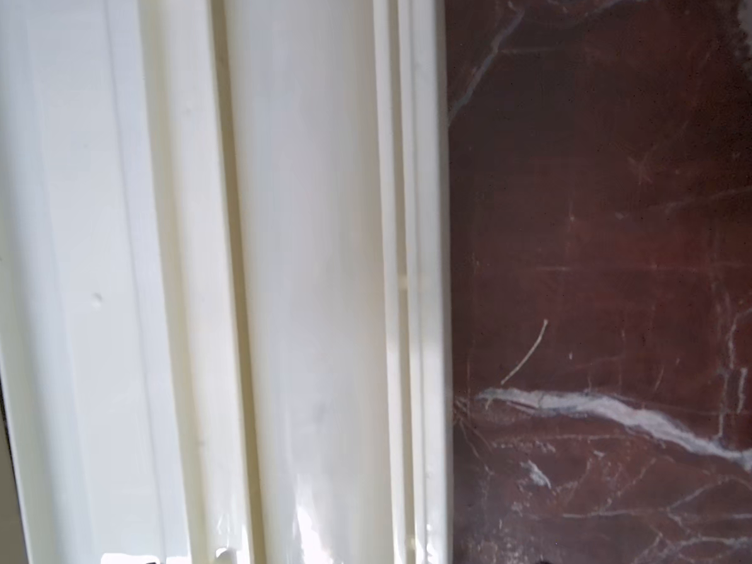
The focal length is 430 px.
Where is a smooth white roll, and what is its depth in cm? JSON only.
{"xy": [300, 15], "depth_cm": 11.4}
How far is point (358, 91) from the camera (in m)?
0.117
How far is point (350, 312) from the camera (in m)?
0.127
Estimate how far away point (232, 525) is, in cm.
15.4
